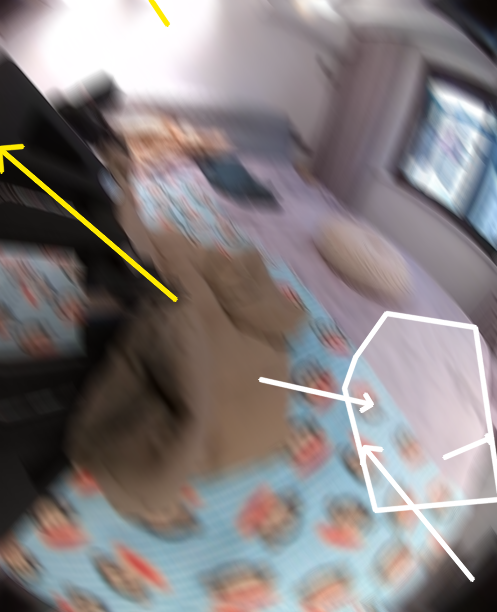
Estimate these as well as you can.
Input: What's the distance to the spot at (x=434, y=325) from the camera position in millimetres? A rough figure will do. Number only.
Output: 591
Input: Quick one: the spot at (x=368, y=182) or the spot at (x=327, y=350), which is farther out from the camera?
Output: spot at (x=368, y=182)
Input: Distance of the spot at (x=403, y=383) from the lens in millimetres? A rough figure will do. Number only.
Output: 396
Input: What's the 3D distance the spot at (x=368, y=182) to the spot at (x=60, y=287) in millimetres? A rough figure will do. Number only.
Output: 2086
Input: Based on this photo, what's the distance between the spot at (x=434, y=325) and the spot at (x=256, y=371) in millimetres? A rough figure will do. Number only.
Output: 707
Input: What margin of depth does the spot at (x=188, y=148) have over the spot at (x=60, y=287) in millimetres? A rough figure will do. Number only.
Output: 623
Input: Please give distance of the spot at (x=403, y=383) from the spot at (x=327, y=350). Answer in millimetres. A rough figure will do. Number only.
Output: 212
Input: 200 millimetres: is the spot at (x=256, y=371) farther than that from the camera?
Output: Yes.
